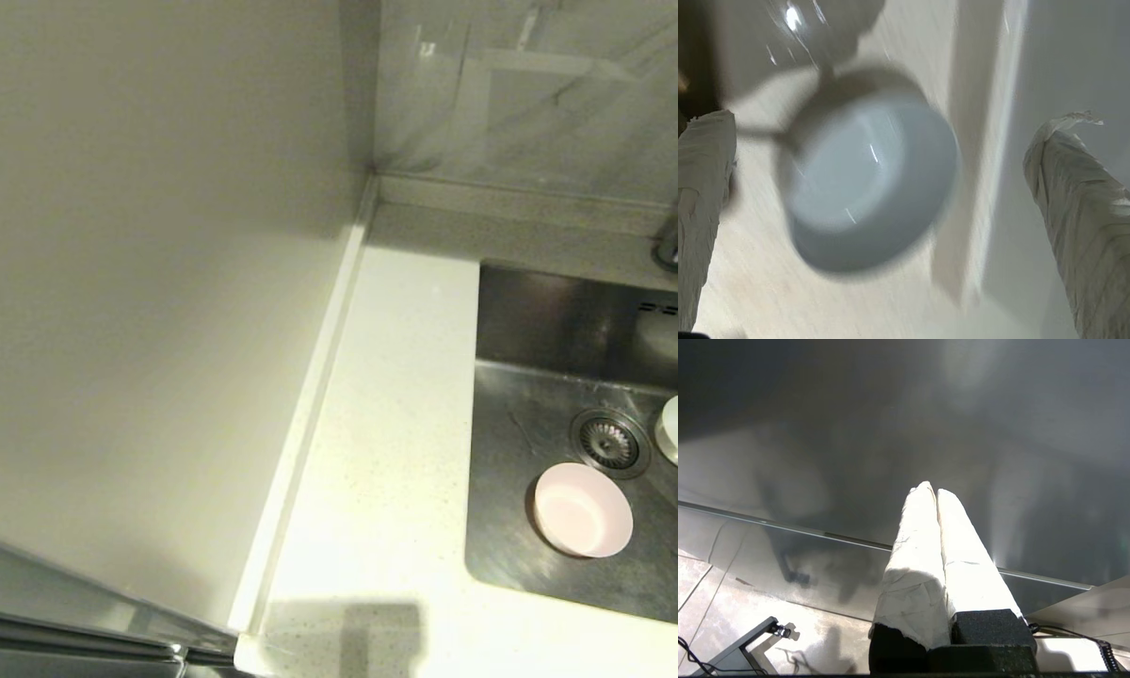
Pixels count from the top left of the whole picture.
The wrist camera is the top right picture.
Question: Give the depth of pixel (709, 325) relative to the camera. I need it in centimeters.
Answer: About 28.5 cm.

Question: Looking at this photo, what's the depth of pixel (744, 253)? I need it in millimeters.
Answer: It's about 278 mm away.

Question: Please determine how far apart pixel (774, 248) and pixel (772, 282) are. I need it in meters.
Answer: Close to 0.030 m.

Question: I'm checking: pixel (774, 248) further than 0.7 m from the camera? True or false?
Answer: false

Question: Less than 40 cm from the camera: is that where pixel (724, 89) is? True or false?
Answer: true

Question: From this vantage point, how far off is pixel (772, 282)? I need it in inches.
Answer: About 11.9 in from the camera.

